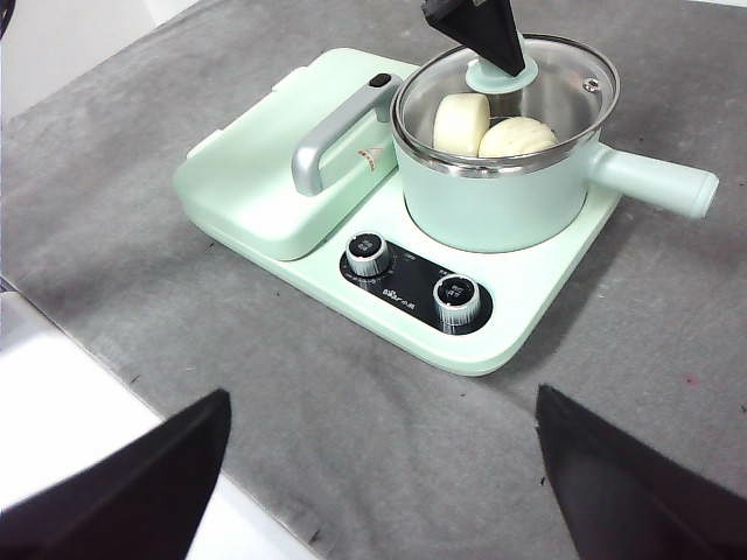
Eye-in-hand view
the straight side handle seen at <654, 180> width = 28 millimetres
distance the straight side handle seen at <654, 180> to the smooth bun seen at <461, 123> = 145 millimetres
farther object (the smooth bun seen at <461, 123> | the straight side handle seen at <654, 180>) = the smooth bun
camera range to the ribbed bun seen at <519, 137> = 390 millimetres
